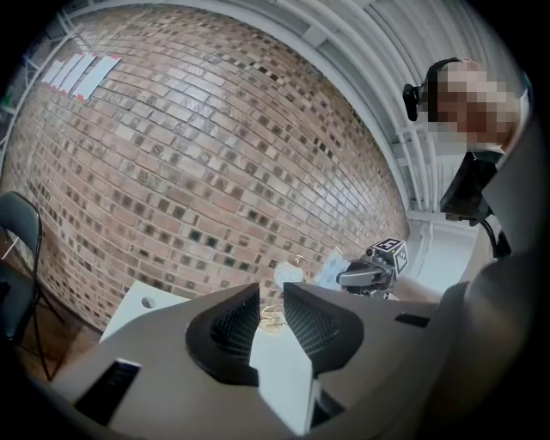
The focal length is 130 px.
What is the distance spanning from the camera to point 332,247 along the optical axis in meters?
0.857

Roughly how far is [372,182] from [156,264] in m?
1.633

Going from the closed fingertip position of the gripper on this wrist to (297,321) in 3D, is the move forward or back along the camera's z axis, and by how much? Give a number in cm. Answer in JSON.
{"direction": "back", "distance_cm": 3.5}

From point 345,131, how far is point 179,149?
1.056 meters

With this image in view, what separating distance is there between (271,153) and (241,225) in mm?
369

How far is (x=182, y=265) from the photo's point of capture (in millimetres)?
490

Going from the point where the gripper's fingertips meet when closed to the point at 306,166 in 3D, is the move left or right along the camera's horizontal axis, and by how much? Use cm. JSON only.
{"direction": "right", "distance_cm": 18.1}

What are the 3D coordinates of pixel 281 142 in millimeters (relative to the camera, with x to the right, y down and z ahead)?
(47, -373, 593)

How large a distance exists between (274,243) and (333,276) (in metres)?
0.432

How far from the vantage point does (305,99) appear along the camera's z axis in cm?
61.2

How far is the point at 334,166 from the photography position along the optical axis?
30.01 inches

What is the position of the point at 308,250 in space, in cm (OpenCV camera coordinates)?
(22.2, 20.8, 76.5)

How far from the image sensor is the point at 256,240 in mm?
616

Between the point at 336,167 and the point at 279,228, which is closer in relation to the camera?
the point at 279,228

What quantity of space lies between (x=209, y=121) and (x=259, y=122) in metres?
0.228

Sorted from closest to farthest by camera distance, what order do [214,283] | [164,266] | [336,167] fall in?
1. [164,266]
2. [214,283]
3. [336,167]

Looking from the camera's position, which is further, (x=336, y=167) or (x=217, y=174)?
(x=336, y=167)

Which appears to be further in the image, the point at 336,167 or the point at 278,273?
the point at 336,167

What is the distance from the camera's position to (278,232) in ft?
2.156

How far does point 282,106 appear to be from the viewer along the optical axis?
1.850ft

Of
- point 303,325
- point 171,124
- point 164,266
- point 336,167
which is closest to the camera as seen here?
point 303,325

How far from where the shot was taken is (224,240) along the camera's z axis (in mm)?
554

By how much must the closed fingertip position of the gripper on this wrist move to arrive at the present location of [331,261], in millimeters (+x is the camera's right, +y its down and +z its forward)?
(113, 38, 132)

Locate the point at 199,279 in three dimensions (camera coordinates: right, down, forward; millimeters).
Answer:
(-341, 298, 529)

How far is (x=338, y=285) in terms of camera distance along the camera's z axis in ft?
0.784

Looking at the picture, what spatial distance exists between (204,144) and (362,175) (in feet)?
3.662

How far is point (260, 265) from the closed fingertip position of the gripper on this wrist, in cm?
57.5
